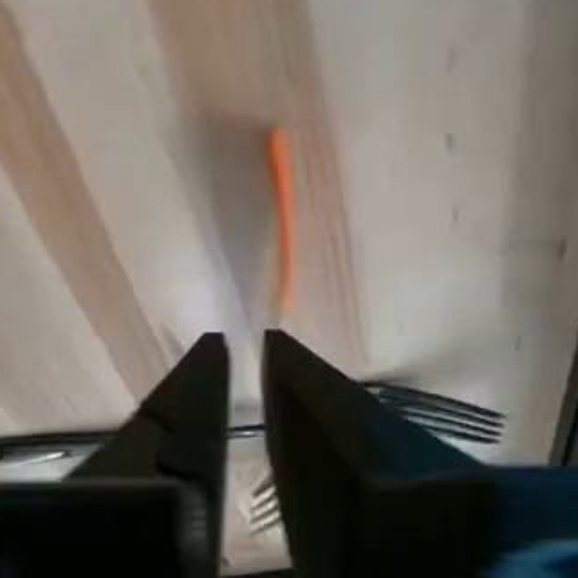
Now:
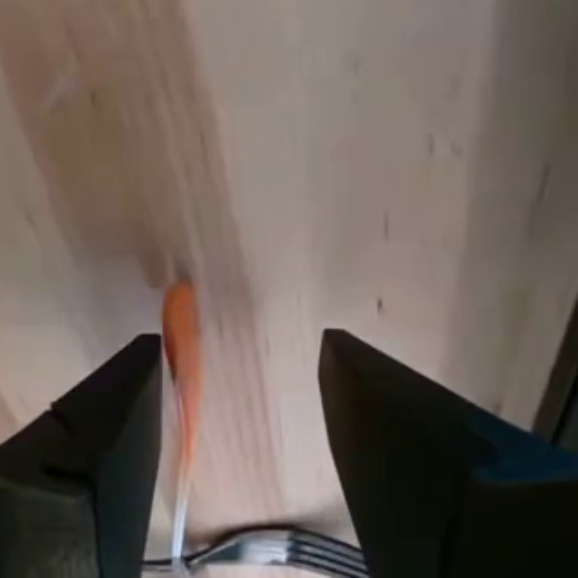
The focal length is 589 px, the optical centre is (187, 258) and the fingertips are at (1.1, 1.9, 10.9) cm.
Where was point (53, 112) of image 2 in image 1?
out of view
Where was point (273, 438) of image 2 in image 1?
[358, 286]
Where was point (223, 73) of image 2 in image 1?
out of view
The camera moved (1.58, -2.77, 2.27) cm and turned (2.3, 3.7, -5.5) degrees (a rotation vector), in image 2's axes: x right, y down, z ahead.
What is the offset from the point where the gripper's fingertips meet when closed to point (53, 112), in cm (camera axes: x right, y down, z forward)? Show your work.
Same point in image 1: out of view, so can't triangulate
Depth by eye: about 9.8 cm
Right of the camera = (x - centre x) * depth / focal length = (53 - 187) * 9.8 / 589 = -2.2 cm
Down from the camera = (y - centre y) * depth / focal length = (112 - 258) * 9.8 / 589 = -2.4 cm
Offset = (right, down, depth) - fingertips = (-2.2, -2.4, 9.8) - (1.1, 1.9, 10.9) = (-3.3, -4.3, -1.1) cm
Between the fingers? no
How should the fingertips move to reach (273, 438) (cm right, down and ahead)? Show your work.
Same point in image 1: (358, 286)
Lens distortion: small
Corrected for the turn = (358, 286) rotated by (-2.3, -3.7, 5.5) degrees = (313, 323)
Parallax in y = 323 - 438 = -115 px
Pixels from centre = 323 - 258 = 65 px
Depth = (focal length * move down - pixels from centre * move ahead) / parallax = (589 * (-2.77) - 65 * 2.27) / (-115) = (-1631.53 - 147.55) / (-115) = -1779.08 / (-115) = 15.5 cm
Right of the camera = (x - centre x) * depth / focal length = (273 - 187) * 15.5 / 589 = 2.3 cm
Down from the camera = (y - centre y) * depth / focal length = (438 - 258) * 15.5 / 589 = 4.7 cm
Offset = (right, down, depth) - fingertips = (2.3, 4.7, 15.5) - (1.1, 1.9, 10.9) = (1.2, 2.8, 4.6) cm
Between the fingers? no
